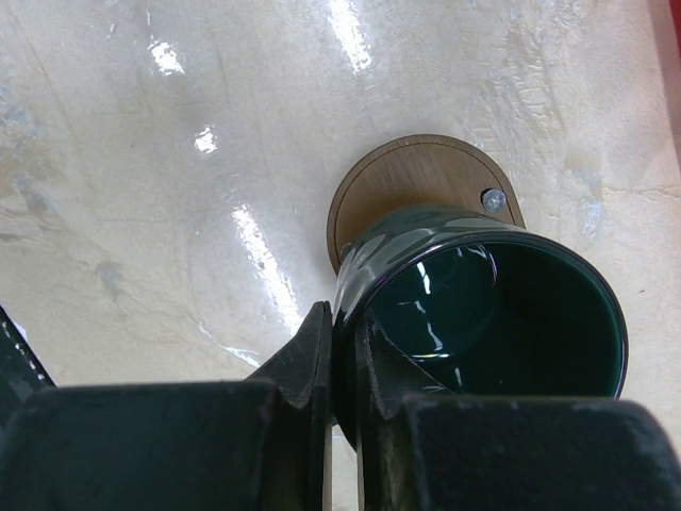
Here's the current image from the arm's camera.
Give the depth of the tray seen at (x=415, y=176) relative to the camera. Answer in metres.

Its depth is about 0.210 m.

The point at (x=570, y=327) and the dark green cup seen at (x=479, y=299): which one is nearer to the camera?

The closer one is the point at (x=570, y=327).

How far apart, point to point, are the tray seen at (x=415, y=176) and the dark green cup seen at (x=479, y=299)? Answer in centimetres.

6.9 cm

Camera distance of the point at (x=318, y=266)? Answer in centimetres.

The depth is 24.8 cm.

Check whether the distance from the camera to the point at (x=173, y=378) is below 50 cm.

Yes.

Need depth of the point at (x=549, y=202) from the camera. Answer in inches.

It's roughly 9.5 in from the lens.

